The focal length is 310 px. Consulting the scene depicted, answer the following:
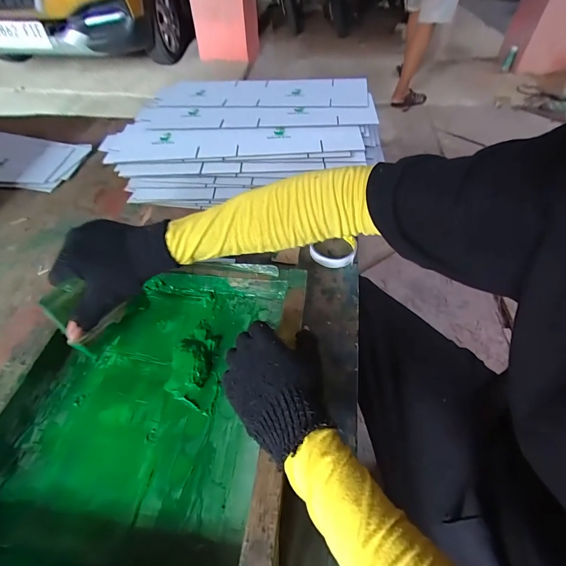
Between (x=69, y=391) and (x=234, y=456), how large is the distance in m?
0.24

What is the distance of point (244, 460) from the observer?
34.4cm

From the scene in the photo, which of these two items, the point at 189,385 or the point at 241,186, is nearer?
the point at 189,385

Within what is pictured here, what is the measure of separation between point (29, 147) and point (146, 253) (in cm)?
71.3

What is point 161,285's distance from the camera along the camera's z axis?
501 mm

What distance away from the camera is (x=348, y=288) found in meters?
0.50

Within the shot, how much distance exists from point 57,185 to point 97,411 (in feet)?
1.88

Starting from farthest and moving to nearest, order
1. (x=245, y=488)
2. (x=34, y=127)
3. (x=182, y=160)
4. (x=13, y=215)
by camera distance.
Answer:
(x=34, y=127), (x=13, y=215), (x=182, y=160), (x=245, y=488)

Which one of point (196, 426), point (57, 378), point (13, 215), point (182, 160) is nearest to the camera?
point (196, 426)

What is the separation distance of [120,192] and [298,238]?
0.53 meters

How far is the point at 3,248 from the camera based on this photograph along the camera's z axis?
0.59 meters

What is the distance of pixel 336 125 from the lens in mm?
561

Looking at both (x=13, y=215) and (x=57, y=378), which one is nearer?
(x=57, y=378)

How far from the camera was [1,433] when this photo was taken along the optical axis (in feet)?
1.23

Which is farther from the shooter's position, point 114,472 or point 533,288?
point 114,472

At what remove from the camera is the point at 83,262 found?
0.33 metres

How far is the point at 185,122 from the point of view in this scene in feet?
2.00

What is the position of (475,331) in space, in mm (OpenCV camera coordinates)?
(650, 162, 1044)

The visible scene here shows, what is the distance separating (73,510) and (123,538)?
6.4 cm

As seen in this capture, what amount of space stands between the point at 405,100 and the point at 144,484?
8.738ft

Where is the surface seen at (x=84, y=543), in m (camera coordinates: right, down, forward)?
(-0.192, 0.252, 0.299)

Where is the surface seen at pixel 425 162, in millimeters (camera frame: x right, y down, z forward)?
(133, -112, 289)

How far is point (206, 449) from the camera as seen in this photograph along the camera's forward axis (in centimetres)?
35.1
